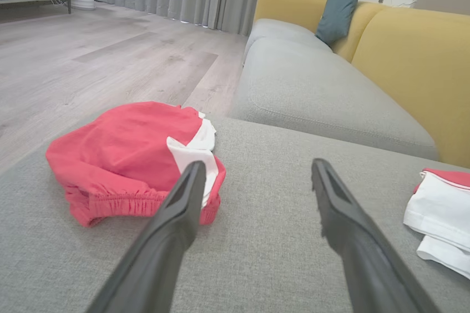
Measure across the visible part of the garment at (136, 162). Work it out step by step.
Physical size ≈ 15.7 cm
Opposite edges: (50, 165), (219, 161)
Size in the image = √((219 − 50)² + (165 − 161)²) = 169 px
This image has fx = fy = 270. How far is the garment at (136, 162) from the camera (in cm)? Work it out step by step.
Depth = focal length × physical size ÷ size in the image = 270 × 15.7 ÷ 169 = 25.1 cm
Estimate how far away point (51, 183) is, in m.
0.274
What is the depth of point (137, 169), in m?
0.250
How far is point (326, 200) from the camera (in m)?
0.084
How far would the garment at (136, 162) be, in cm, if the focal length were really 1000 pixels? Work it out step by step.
Depth = focal length × physical size ÷ size in the image = 1000 × 15.7 ÷ 169 = 92.9 cm
